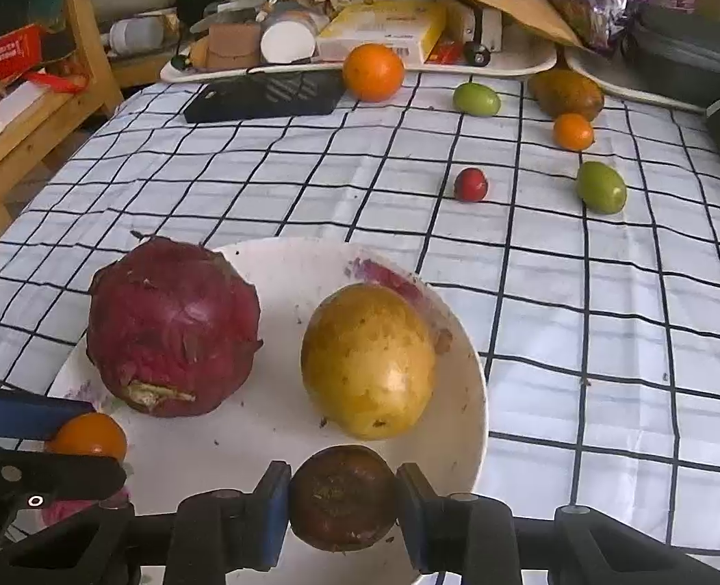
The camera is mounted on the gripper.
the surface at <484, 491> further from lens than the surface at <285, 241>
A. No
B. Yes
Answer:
A. No
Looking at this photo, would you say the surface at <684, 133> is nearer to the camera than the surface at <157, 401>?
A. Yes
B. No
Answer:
B. No
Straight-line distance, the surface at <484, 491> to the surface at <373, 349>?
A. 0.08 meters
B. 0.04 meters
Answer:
A. 0.08 meters
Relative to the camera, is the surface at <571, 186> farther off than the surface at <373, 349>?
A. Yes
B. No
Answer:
A. Yes
